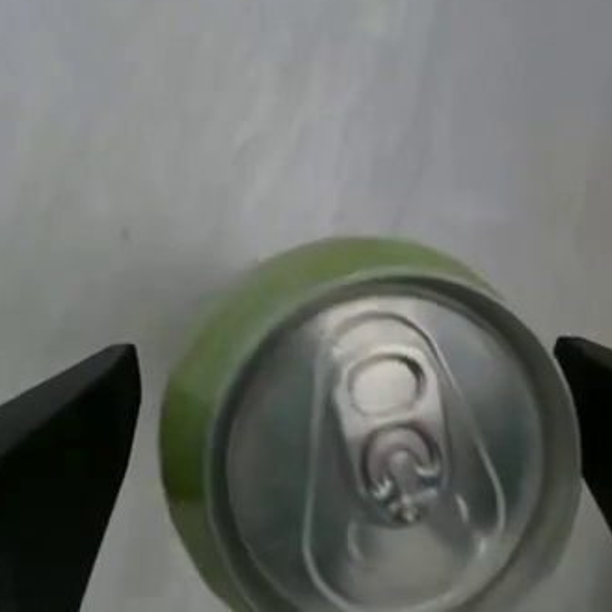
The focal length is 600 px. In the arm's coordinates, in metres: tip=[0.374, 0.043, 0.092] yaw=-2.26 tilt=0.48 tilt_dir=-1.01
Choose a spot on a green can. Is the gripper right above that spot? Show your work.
Green can: at (369, 426)
Where the gripper would land: (341, 378)
Offset right in the image ≈ -0.003 m
Offset up in the image ≈ -0.004 m
Image right, in the arm's axes = (cos(yaw), sin(yaw)) = (cos(-2.26), sin(-2.26)) = (-0.636, -0.772)
Image up, in the arm's axes = (-sin(yaw), cos(yaw)) = (0.772, -0.636)
Move = offset right * image right + offset up * image up = -0.003 * (-0.636, -0.772) + (-0.004) * (0.772, -0.636) = (-0.001, 0.005) m
Goal = tip + move = (0.374, 0.043) + (-0.001, 0.005) = (0.373, 0.048) m
Length of the move = sqrt((-0.001)^2 + 0.005^2) = 0.005 m
Lined up (within 0.02 m)? 0.005 < 0.02, so yes
